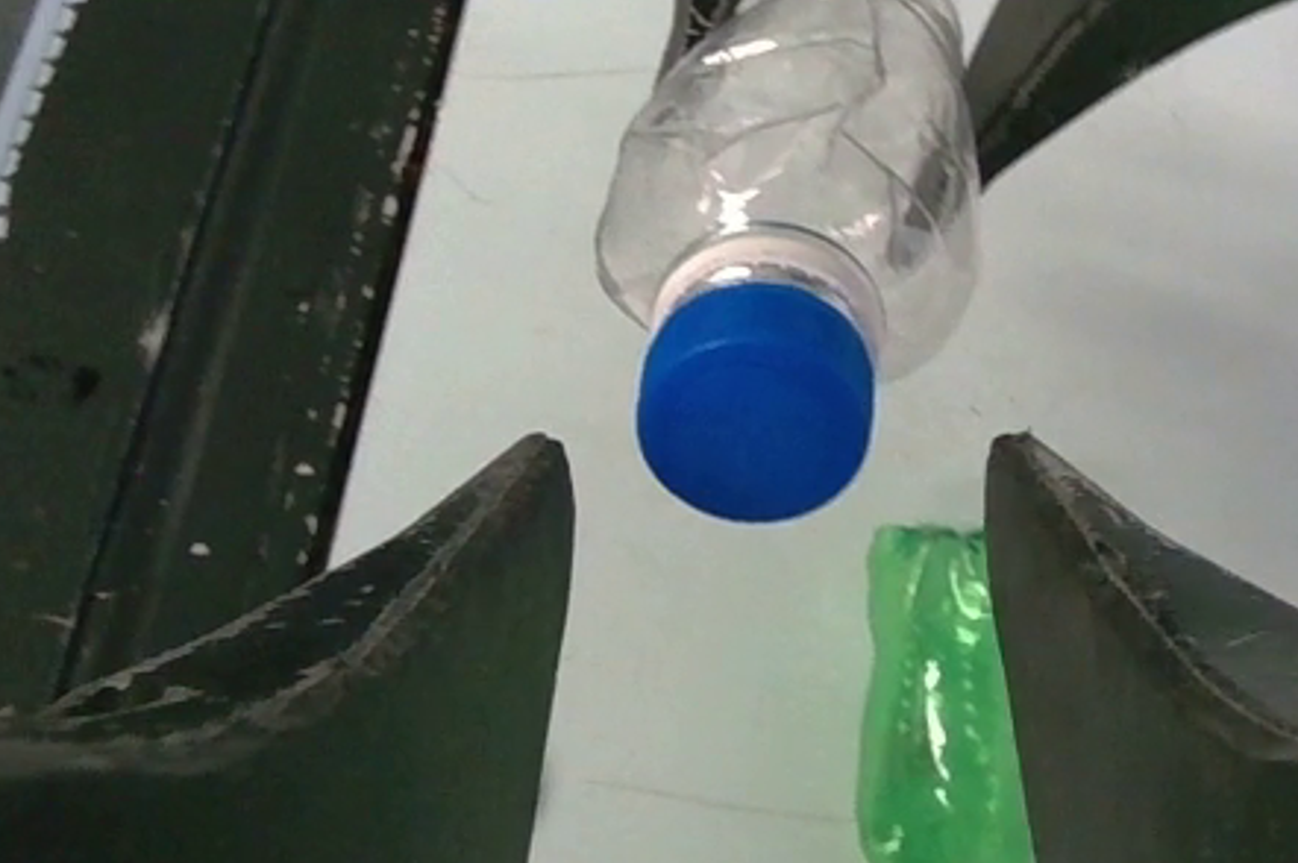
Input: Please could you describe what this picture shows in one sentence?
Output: Dark gripper jaws are seen above a pale surface with a crumpled clear plastic bottle that has a blue cap, a shiny green plastic item, and a worn dark green edge on the left.
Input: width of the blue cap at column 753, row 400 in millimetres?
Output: approx. 28 mm
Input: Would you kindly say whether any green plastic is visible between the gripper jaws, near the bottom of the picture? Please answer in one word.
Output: Yes
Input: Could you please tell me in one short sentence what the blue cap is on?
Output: The blue cap is on a clear plastic bottle.
